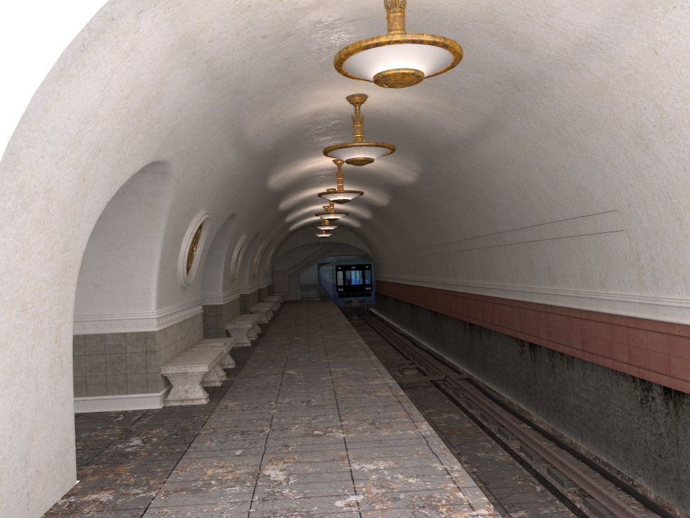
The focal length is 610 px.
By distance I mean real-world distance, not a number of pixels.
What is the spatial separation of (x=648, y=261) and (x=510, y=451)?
385 cm

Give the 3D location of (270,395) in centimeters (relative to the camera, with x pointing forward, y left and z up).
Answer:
(822, 100, -183)

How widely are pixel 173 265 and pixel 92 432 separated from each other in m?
2.65

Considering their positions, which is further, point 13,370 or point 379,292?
point 379,292

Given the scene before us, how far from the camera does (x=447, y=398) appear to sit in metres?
12.7

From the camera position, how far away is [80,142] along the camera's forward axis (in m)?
4.33

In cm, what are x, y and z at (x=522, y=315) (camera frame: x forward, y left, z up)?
(1056, -306, -98)

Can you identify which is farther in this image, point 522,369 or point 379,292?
point 379,292

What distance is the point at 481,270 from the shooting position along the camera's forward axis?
12.8 metres

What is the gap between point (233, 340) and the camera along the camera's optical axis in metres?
10.6

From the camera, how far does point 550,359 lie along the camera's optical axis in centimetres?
967

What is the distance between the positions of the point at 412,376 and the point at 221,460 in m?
9.99

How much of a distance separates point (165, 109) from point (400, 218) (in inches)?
549

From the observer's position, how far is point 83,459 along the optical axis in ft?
18.6

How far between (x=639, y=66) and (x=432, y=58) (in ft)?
6.03

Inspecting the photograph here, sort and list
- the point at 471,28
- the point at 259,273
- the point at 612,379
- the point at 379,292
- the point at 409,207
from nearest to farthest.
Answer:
the point at 471,28 → the point at 612,379 → the point at 409,207 → the point at 259,273 → the point at 379,292

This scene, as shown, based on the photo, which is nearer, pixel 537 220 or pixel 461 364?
pixel 537 220

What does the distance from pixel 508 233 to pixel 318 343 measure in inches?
205

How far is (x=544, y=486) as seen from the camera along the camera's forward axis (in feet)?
25.1

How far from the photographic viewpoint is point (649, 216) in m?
6.27

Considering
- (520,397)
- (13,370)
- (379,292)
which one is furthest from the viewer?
(379,292)

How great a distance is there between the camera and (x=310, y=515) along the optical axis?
415cm

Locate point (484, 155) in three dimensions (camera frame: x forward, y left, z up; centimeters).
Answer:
(929, -211, 156)
